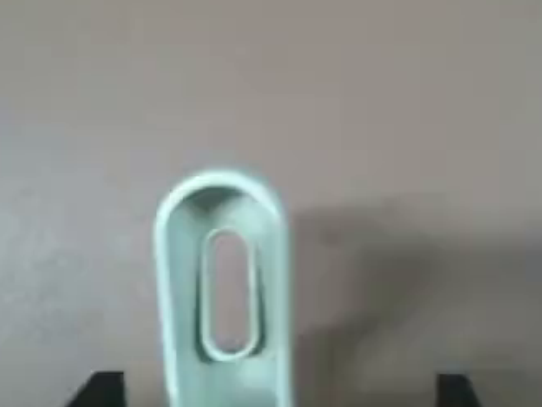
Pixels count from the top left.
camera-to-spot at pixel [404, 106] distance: 0.241 m
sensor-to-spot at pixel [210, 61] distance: 0.246 m
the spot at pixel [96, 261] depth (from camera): 0.240 m
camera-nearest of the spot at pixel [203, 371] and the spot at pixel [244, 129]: the spot at pixel [203, 371]
